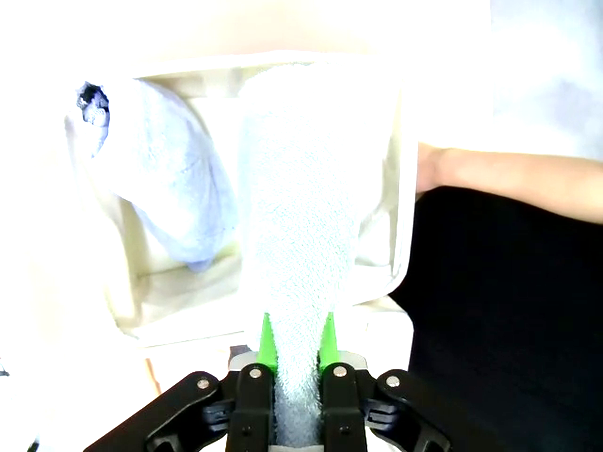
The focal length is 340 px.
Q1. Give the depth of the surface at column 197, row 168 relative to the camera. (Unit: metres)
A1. Roughly 0.256 meters.

